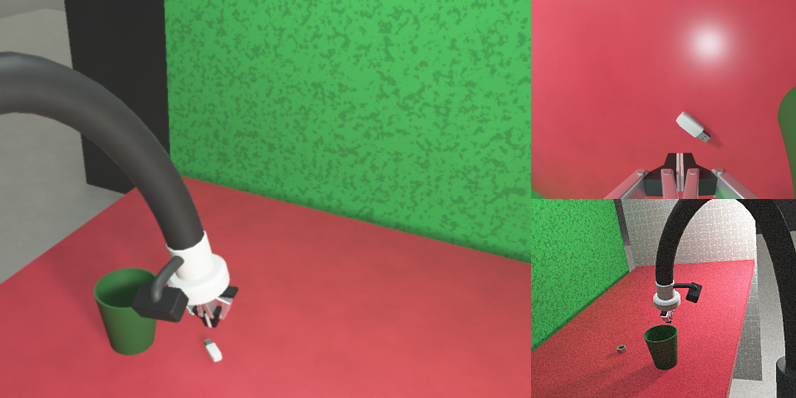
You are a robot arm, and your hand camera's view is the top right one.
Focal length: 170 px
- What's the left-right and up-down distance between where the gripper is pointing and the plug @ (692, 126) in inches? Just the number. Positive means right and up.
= (0.5, 0.1)
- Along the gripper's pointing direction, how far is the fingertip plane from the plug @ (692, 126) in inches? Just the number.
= 2.0
